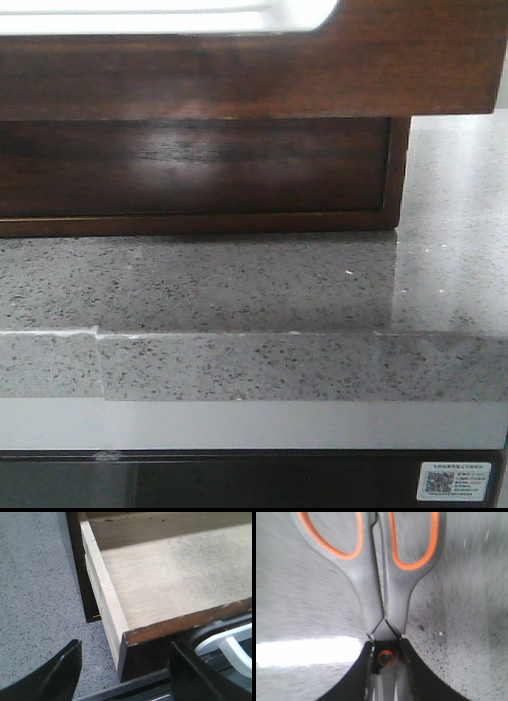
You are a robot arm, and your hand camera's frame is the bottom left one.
the drawer at (165, 587) distance along gripper axis	12.5 cm
fingertip-to-drawer at (165, 587) lateral offset	Right by 4.9 cm
